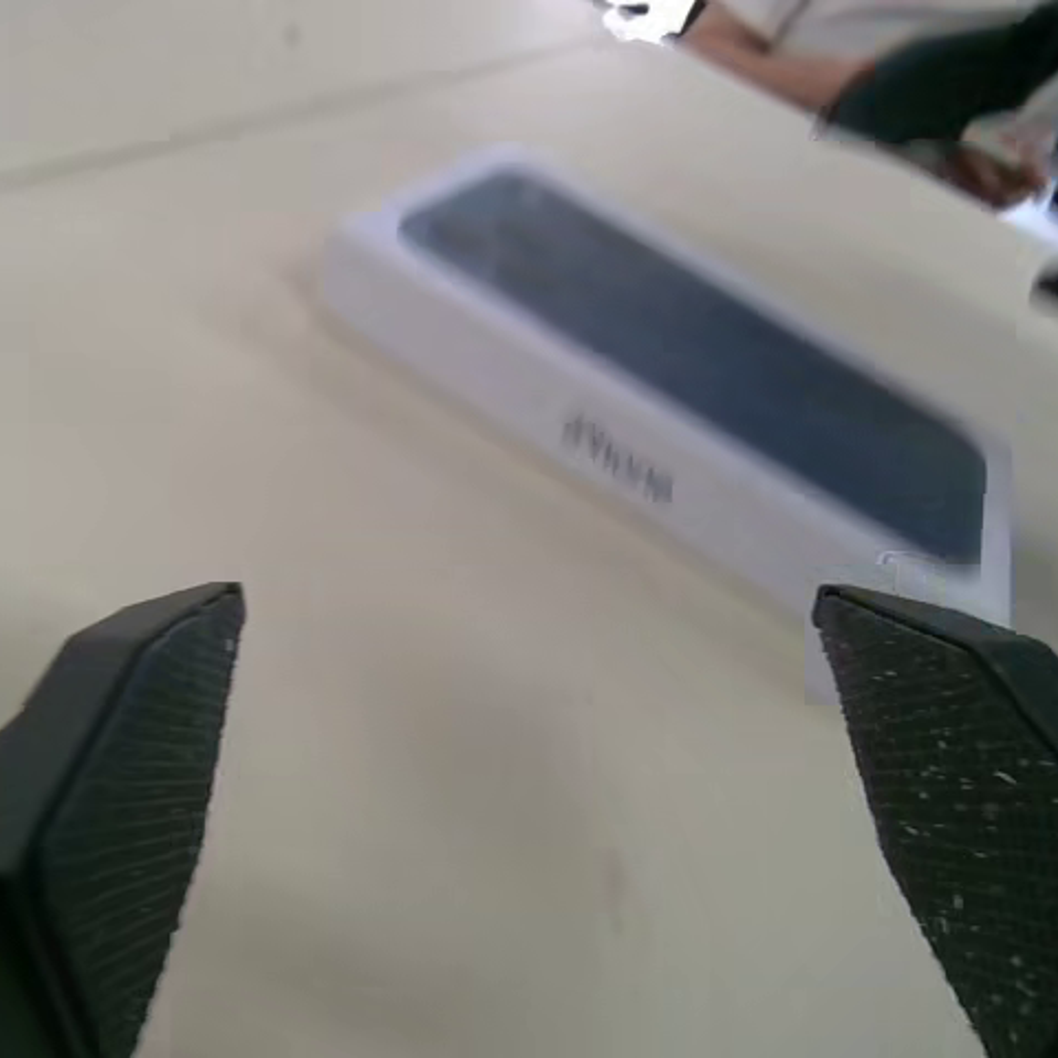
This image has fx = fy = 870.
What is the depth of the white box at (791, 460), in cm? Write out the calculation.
Real size ≈ 17.2 cm
Opposite edges: (389, 204), (1010, 599)
Apparent size = √((1010 - 389)² + (599 - 204)²) = 736 px
Distance = focal length · real size / apparent size = 870 · 17.2 / 736 = 20.3 cm
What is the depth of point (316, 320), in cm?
20.5
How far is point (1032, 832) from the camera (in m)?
0.065
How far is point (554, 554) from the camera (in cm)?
18.3
